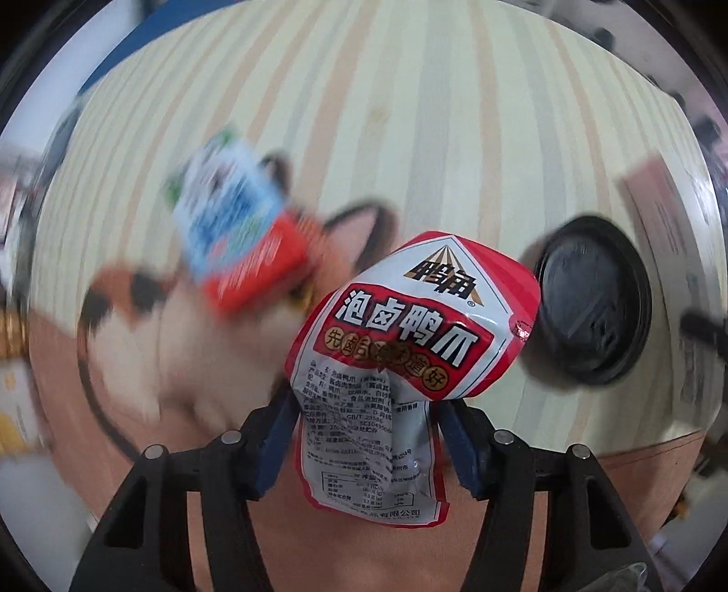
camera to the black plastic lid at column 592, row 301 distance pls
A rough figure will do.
10 cm
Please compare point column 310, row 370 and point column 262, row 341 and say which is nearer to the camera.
point column 310, row 370
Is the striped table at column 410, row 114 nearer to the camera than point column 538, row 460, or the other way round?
point column 538, row 460
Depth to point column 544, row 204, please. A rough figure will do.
11 cm
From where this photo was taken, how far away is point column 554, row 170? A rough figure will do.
11 cm
